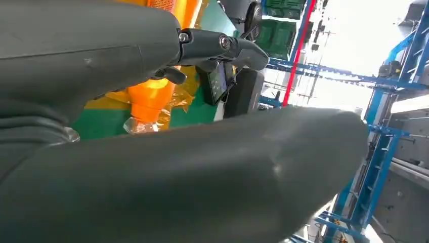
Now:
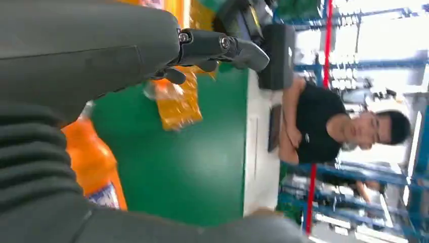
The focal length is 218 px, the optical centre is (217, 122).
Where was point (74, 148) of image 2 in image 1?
hidden
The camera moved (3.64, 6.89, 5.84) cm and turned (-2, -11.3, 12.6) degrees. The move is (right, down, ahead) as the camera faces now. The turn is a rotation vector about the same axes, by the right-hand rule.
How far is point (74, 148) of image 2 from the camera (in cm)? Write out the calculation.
In image 1: hidden, so can't triangulate
Depth: about 21.0 cm
